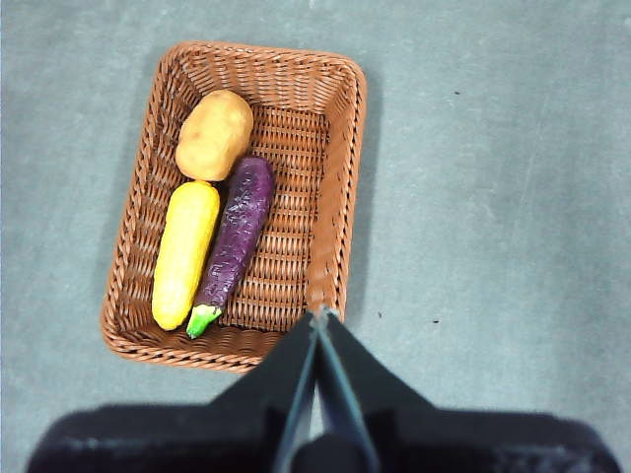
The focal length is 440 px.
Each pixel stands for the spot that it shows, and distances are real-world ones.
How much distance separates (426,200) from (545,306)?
15.4 centimetres

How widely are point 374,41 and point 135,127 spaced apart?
27.7cm

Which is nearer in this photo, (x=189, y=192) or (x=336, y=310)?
(x=336, y=310)

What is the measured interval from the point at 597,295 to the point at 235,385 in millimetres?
456

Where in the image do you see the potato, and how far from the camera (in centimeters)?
(214, 134), 39.5 centimeters

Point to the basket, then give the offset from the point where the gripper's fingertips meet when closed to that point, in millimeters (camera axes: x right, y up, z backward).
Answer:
(336, 188), offset (11, 72, -282)

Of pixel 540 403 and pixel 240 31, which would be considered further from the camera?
pixel 240 31

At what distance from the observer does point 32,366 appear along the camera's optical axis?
15.99 inches

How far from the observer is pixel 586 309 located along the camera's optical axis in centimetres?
43.5

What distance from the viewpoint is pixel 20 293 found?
422mm

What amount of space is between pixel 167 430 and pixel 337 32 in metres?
0.517

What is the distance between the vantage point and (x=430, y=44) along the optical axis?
1.652 ft

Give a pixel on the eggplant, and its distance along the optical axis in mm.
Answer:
(236, 232), 390 mm

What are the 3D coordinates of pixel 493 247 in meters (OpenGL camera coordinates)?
(0.171, -0.013, -0.448)

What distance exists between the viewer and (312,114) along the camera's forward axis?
46.5 cm

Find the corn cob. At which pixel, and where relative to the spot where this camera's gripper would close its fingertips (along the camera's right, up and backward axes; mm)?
(185,254), offset (-118, 13, -256)

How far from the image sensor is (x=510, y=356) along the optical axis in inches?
16.64

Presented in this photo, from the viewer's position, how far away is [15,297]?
0.421 metres

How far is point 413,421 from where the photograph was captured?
0.056 m

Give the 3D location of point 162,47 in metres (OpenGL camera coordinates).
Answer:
(-0.177, 0.206, -0.492)

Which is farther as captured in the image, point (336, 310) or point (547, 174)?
point (547, 174)
